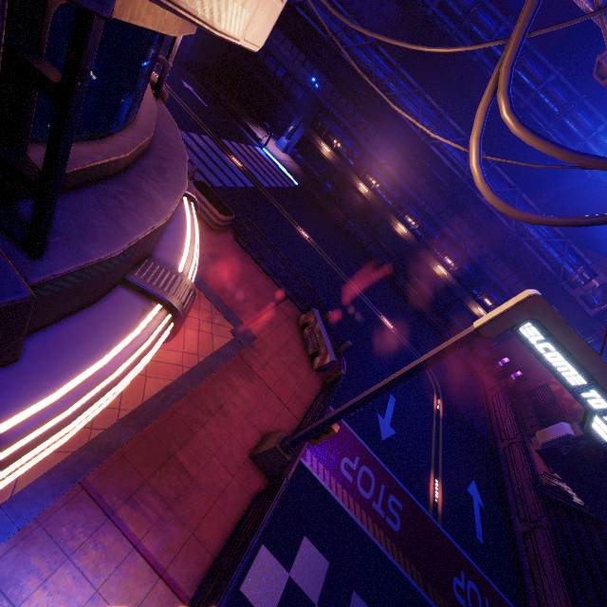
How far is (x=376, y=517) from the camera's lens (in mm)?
9555

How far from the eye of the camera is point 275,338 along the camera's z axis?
37.6ft

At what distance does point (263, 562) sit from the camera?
6797 mm

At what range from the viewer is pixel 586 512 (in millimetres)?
17141

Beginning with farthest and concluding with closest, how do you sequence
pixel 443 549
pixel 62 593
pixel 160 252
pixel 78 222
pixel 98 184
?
pixel 443 549
pixel 62 593
pixel 160 252
pixel 98 184
pixel 78 222

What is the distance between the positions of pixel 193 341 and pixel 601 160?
9.73m

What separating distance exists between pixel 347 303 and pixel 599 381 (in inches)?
526

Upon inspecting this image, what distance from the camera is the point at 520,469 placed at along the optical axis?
722 inches

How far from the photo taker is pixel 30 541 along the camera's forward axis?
4.77 metres

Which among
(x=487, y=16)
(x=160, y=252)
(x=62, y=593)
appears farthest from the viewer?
(x=487, y=16)

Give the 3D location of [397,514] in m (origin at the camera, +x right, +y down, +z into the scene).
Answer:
(3.17, 7.10, 10.21)

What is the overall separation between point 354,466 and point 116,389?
9.66 m

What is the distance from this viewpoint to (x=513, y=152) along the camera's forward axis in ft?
129

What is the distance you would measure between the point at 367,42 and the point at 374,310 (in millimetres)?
19860

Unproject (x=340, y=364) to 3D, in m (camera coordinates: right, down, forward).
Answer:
(1.57, 2.64, 13.08)

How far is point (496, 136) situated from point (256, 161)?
35.1 m

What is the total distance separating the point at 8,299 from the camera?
1.67 m

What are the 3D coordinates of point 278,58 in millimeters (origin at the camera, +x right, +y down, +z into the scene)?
(-2185, -21319, 26391)

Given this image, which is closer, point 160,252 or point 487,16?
point 160,252

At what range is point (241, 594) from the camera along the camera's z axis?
6.20 m

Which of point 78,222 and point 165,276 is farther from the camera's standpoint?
point 165,276

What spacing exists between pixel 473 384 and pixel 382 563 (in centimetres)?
1789

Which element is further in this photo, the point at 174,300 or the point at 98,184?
the point at 174,300
